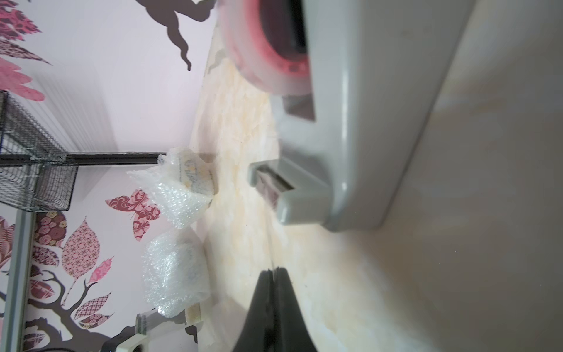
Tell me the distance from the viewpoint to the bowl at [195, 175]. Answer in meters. 0.341
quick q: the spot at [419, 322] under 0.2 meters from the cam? Yes
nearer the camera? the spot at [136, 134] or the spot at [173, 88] spot at [173, 88]
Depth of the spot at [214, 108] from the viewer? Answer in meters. 0.347
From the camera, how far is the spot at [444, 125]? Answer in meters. 0.062
